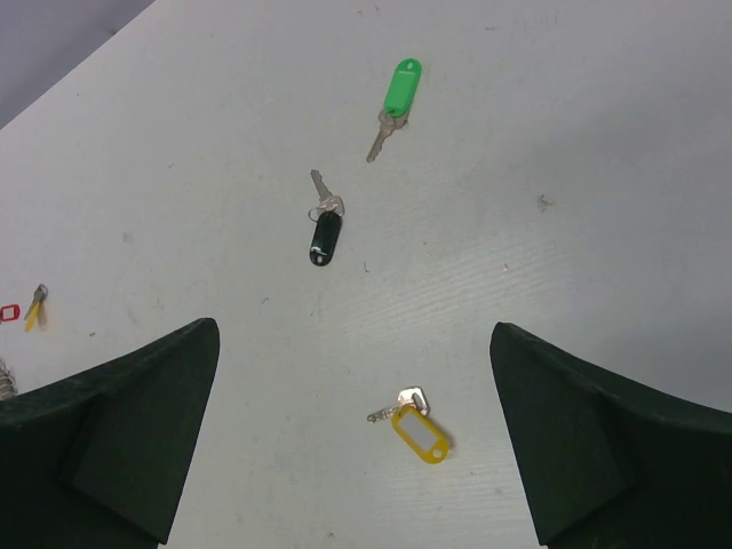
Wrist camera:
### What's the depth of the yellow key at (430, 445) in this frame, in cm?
I'd estimate 32 centimetres.

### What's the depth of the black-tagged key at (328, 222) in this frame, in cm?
I'd estimate 39 centimetres.

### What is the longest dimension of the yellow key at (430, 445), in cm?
Best guess, 5 centimetres.

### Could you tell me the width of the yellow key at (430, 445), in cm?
I'd say 2 centimetres.

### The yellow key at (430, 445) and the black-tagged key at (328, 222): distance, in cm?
Straight line: 20 centimetres.

